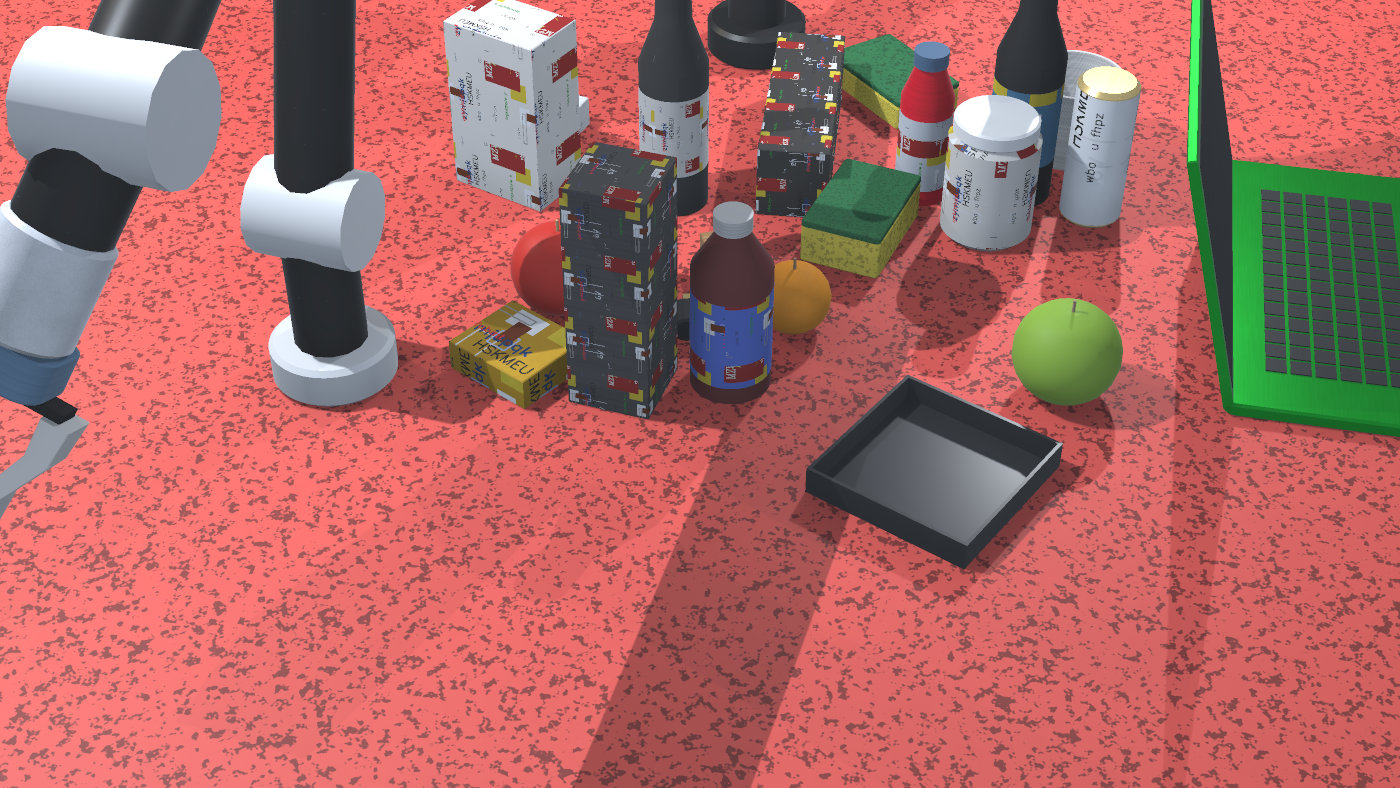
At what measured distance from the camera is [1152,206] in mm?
1731

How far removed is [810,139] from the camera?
1.688 m

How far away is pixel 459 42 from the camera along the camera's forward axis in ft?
5.445

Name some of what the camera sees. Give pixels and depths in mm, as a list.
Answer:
- bottle [926,120]: 1674 mm

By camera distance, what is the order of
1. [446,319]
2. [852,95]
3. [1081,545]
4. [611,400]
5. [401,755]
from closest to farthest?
[401,755] < [1081,545] < [611,400] < [446,319] < [852,95]

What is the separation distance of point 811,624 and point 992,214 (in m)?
0.471

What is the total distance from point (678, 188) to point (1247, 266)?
486 mm

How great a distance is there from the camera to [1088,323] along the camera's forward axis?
1471mm

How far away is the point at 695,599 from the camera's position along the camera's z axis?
1.349 meters

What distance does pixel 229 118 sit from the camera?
183.9cm

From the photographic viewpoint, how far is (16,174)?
5.782 ft

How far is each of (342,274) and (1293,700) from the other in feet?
2.422

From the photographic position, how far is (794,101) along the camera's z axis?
5.699 ft

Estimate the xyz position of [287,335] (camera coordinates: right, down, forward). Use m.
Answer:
(-0.321, -0.045, 1.522)

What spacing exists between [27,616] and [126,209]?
42.5cm

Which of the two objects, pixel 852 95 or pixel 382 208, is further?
pixel 852 95

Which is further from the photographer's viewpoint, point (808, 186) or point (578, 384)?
point (808, 186)

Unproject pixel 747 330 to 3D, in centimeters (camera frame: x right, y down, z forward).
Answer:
(3.6, -4.8, 147.2)
